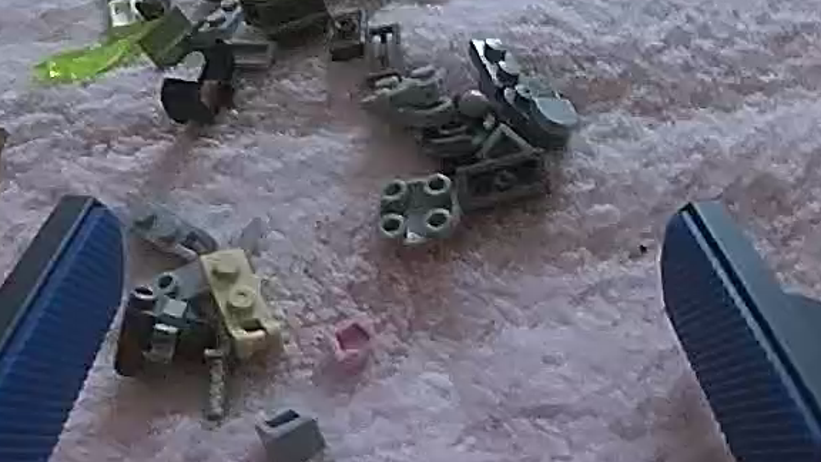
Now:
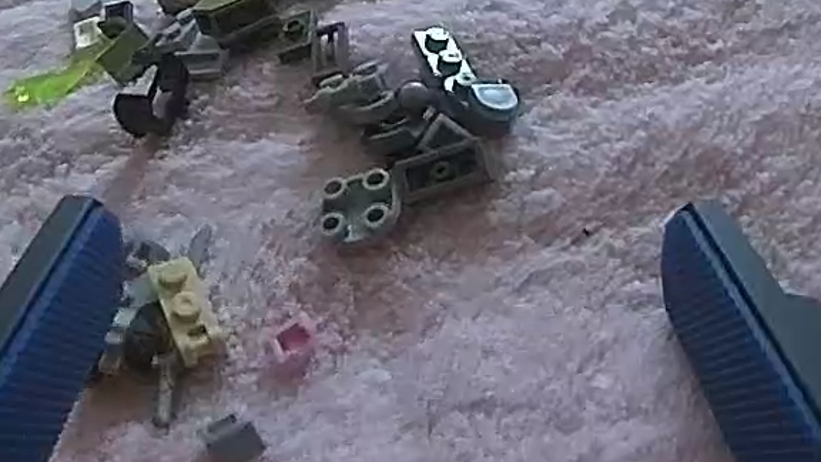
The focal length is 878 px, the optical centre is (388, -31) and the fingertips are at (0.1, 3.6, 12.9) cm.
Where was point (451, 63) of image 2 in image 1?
[509, 74]
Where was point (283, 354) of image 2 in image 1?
[341, 352]
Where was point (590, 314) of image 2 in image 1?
[648, 325]
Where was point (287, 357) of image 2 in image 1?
[345, 355]
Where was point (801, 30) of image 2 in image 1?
out of view
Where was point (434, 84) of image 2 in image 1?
[493, 94]
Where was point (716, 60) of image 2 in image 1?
[767, 92]
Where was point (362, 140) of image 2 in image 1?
[418, 143]
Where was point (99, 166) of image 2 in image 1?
[138, 148]
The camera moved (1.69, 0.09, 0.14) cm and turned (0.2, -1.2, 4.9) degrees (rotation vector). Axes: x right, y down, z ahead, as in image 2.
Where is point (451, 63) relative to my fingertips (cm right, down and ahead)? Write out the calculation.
In image 1: (509, 74)
Lens distortion: small
Corrected for the turn = (509, 74) rotated by (-0.2, 1.2, -4.9) degrees = (537, 66)
Shift in x = 537 − 451 = 86 px
Pixels from centre = 537 − 388 = 149 px
Depth = (focal length × move right − pixels from centre × move ahead) ÷ shift = (878 × 1.69 − 149 × 0.14) ÷ 86 = (1483.82 − 20.86) ÷ 86 = 1462.96 ÷ 86 = 17.0 cm
Right of the camera = (x − centre x) × depth ÷ focal length = (451 − 388) × 17.0 ÷ 878 = 1.2 cm
Down from the camera = (y − centre y) × depth ÷ focal length = (63 − (-31)) × 17.0 ÷ 878 = 1.8 cm
From the fingertips = (right, down, depth) − fingertips = (1.2, 1.8, 17.0) − (0.1, 3.6, 12.9) = (1.1, -1.8, 4.1) cm
If I closed now, would that point be between the fingertips? no
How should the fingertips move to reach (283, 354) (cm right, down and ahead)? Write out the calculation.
In image 1: (341, 352)
Lens distortion: large, but it has little effect on this depth
Corrected for the turn = (341, 352) rotated by (-0.2, 1.2, -4.9) degrees = (392, 357)
Shift in x = 392 − 283 = 109 px
Pixels from centre = 392 − 388 = 4 px
Depth = (focal length × move right − pixels from centre × move ahead) ÷ shift = (878 × 1.69 − 4 × 0.14) ÷ 109 = (1483.82 − 0.56) ÷ 109 = 1483.26 ÷ 109 = 13.6 cm
Right of the camera ≈ -1.8 cm
Down from the camera ≈ 6.4 cm
From the fingertips = (right, down, depth) − fingertips = (-1.8, 6.4, 13.6) − (0.1, 3.6, 12.9) = (-1.9, 2.8, 0.7) cm
If I closed now, would that point be between the fingertips? no
